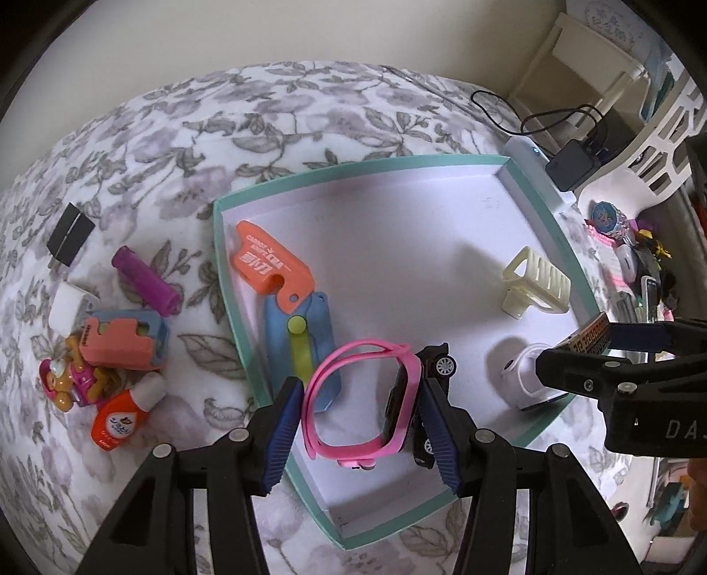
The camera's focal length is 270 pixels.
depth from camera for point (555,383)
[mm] Approximately 101 millimetres.
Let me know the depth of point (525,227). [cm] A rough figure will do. 23 centimetres.
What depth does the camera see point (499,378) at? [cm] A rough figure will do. About 18 centimetres from the camera.
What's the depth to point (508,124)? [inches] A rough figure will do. Looks like 13 inches.
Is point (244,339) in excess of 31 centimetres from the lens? No.
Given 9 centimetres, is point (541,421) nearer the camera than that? No.
